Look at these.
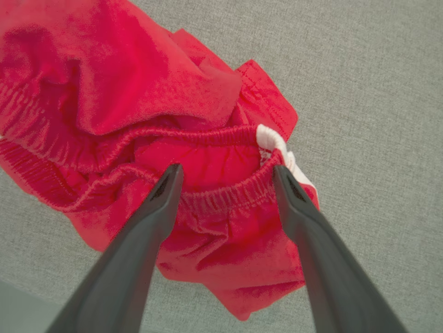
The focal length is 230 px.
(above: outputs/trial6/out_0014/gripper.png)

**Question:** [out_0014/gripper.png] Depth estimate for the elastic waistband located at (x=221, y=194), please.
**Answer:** Roughly 11.4 centimetres

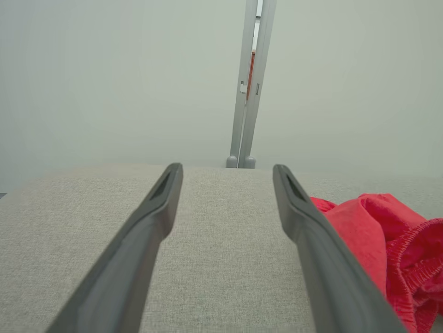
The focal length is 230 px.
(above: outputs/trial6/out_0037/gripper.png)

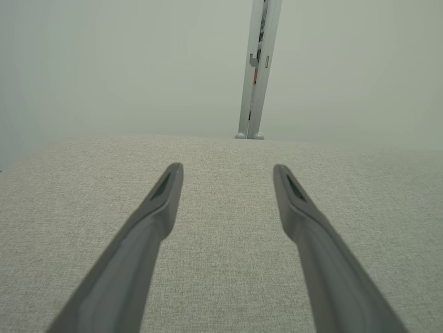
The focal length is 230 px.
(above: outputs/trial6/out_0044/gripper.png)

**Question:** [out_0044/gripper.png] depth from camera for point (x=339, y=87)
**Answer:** Roughly 74.6 centimetres

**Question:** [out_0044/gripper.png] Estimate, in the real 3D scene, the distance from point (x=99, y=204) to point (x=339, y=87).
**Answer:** Roughly 79.3 centimetres

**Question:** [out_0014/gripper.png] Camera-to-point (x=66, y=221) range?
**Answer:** Roughly 15.8 centimetres

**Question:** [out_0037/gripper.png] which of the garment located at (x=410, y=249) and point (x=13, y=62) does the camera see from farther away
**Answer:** Point (x=13, y=62)

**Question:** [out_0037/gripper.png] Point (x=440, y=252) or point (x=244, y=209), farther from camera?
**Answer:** Point (x=244, y=209)

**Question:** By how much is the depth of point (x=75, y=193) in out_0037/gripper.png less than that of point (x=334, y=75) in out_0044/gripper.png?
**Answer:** 35.0 centimetres

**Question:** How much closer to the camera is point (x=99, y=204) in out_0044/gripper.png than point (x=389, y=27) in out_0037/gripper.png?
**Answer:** 37.9 centimetres

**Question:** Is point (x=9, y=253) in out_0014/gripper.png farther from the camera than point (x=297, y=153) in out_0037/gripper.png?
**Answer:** No

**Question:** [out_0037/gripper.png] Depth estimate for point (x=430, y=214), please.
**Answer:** Roughly 39.4 centimetres

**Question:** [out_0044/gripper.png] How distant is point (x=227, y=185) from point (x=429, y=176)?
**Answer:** Roughly 36.6 centimetres

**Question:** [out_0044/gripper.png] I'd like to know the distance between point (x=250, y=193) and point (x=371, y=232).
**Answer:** Roughly 15.0 centimetres

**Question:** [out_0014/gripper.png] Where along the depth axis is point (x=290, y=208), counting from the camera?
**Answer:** Roughly 8.0 centimetres

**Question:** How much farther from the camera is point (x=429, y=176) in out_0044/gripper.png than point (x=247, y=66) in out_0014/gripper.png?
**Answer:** 22.1 centimetres

